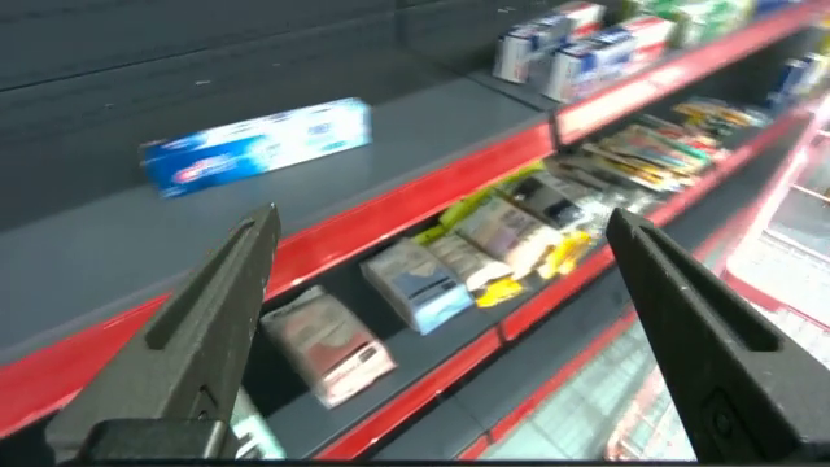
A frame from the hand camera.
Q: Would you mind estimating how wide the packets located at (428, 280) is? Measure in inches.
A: 5.1 in
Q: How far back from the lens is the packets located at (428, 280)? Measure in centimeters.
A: 82.0 cm
